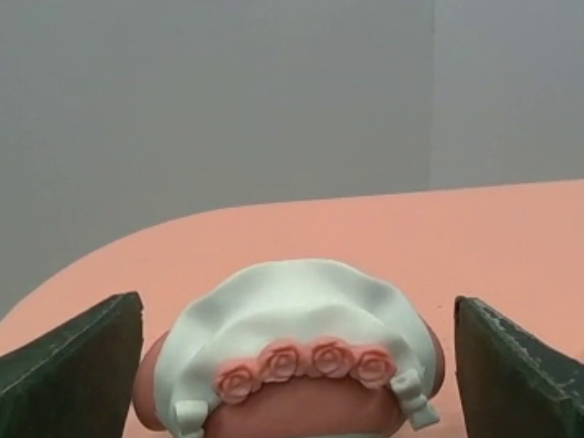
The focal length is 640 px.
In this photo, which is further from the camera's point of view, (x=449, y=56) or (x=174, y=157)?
(x=449, y=56)

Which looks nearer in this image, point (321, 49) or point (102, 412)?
point (102, 412)

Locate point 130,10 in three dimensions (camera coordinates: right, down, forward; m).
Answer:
(-0.145, -0.188, 0.579)

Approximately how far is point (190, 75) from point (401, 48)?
0.244 metres

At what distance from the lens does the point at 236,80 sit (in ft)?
2.091

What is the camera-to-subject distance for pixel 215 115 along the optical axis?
645 millimetres

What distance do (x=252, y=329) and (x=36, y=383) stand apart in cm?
3.3

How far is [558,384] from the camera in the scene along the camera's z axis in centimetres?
9.0

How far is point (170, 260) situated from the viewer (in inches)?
9.02

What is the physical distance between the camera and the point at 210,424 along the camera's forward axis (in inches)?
4.16

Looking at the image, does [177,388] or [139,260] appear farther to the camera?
[139,260]

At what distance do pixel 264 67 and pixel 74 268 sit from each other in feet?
1.480

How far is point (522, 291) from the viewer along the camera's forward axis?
0.664ft

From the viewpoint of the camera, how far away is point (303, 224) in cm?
24.8

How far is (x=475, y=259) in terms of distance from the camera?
0.724 ft

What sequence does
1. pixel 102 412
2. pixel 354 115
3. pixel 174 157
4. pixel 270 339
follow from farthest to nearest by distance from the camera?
pixel 354 115, pixel 174 157, pixel 102 412, pixel 270 339

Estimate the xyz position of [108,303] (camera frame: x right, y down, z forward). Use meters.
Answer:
(-0.039, 0.018, 0.138)

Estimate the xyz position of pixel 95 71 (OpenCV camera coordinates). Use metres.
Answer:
(-0.180, -0.136, 0.593)

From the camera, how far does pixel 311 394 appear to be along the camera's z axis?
0.345 feet

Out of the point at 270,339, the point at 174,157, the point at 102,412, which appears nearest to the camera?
the point at 270,339

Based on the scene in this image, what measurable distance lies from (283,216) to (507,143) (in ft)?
1.816

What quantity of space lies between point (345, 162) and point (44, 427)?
0.641 meters

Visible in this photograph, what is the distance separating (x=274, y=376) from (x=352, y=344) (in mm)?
14
